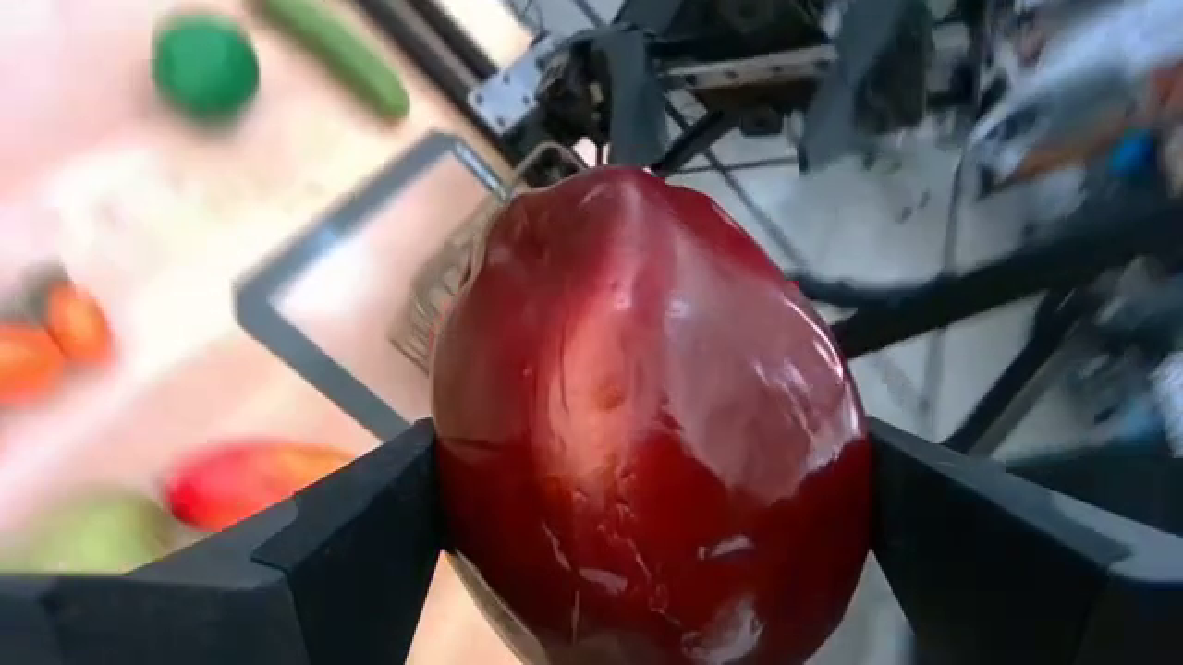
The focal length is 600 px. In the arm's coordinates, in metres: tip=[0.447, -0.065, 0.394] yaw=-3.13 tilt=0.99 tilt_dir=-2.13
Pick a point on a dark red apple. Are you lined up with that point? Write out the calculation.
Dark red apple: pixel (646, 416)
Going straight down, the gripper lands at: (651, 442)
Offset right in the image ≈ -0.024 m
Offset up in the image ≈ -0.005 m (as if seen from straight overhead; perspective puts the point's pixel above the landing spot)
Image right, in the arm's axes = (cos(yaw), sin(yaw)) = (cos(-3.13), sin(-3.13)) = (-1.000, -0.012)
Image up, in the arm's axes = (-sin(yaw), cos(yaw)) = (0.012, -1.000)
Move = offset right × image right + offset up × image up = -0.024 × (-1.000, -0.012) + (-0.005) × (0.012, -1.000) = (0.024, 0.005) m
Goal = tip + move = (0.447, -0.065) + (0.024, 0.005) = (0.471, -0.060) m
Length of the move = √(0.024² + 0.005²) = 0.025 m
Lined up (within 0.02 m)? 0.025 ≥ 0.02, so no
